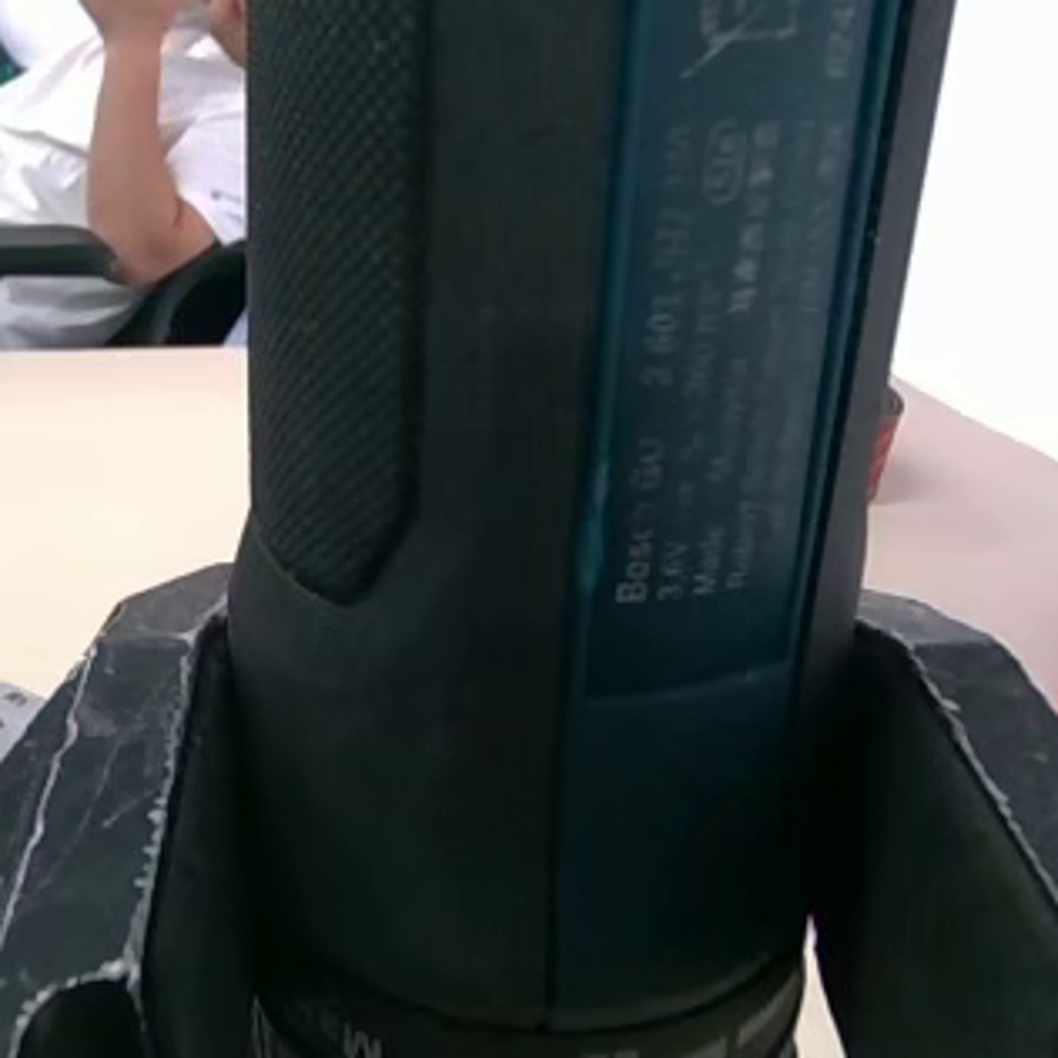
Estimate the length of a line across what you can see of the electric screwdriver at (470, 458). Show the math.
Actual size: about 3.1 cm
Edges: (251, 454), (864, 466)
Size in the image = sqrt((864 - 251)^2 + (466 - 454)^2) = 613 px
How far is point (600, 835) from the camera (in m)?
0.07
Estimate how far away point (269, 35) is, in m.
0.06
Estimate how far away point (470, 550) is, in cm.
6.1
